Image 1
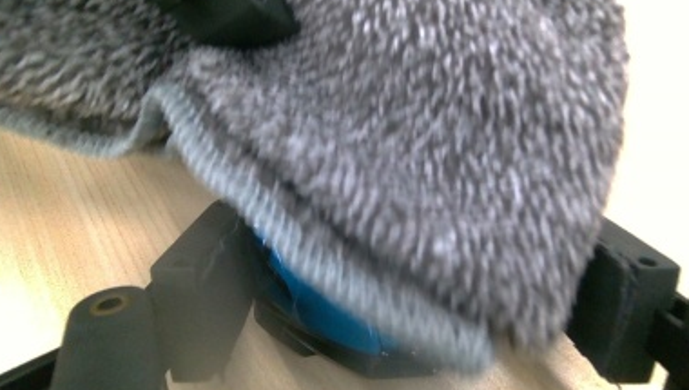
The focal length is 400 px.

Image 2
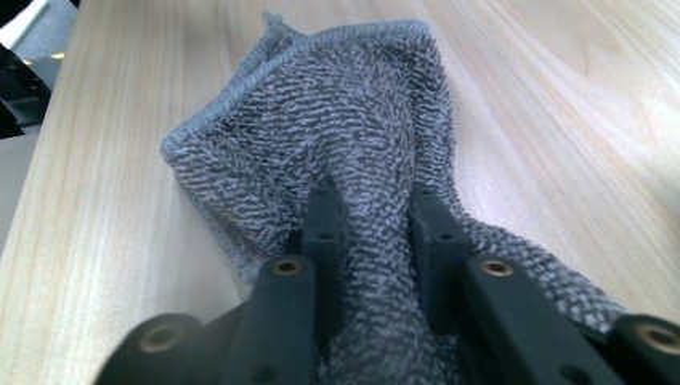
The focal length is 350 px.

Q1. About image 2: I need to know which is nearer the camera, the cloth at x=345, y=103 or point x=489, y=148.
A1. The cloth at x=345, y=103.

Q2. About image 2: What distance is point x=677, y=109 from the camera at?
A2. 138 millimetres.

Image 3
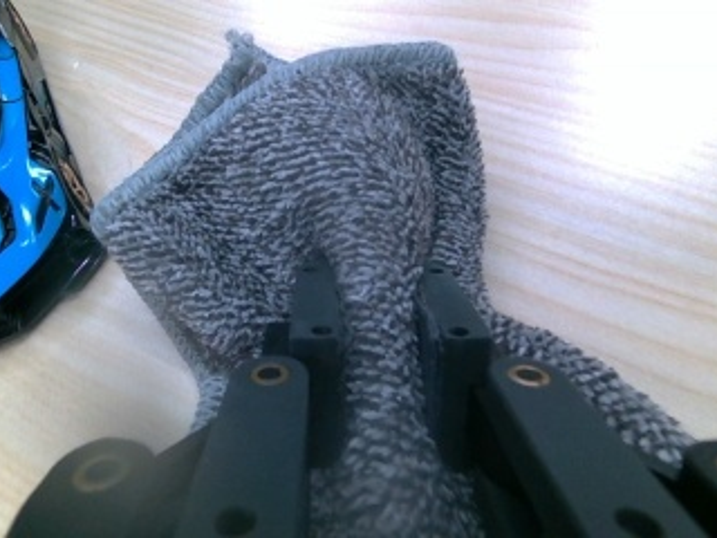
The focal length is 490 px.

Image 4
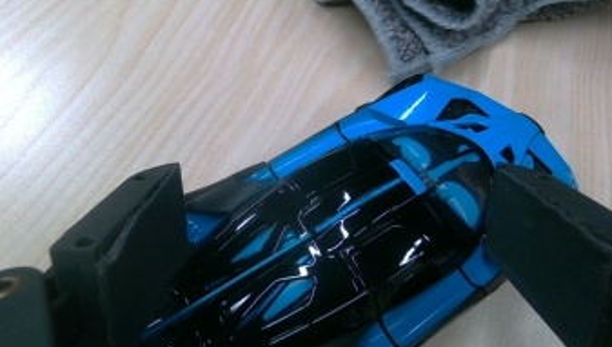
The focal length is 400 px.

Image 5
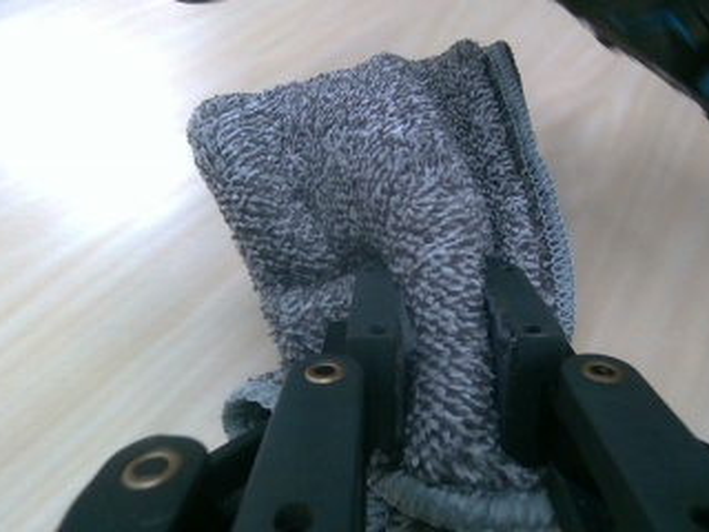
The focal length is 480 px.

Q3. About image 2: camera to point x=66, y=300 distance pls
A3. 114 millimetres.

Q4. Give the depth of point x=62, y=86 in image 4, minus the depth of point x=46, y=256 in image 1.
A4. 51 millimetres.

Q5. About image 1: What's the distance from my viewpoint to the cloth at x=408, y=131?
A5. 68 millimetres.

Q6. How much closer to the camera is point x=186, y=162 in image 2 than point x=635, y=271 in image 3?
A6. 36 millimetres.

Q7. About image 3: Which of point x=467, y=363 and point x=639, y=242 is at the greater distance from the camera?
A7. Point x=639, y=242.

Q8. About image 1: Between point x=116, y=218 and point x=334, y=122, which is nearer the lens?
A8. Point x=334, y=122.

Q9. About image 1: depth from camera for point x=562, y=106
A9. 65 millimetres.

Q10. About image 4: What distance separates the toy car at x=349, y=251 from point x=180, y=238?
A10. 39 millimetres.

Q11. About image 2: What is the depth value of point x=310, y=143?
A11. 102 millimetres.

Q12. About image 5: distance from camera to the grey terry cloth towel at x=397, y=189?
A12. 99 millimetres.

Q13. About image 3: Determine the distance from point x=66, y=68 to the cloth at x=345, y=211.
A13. 150 millimetres.

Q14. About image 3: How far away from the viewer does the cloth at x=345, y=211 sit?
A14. 92 millimetres.

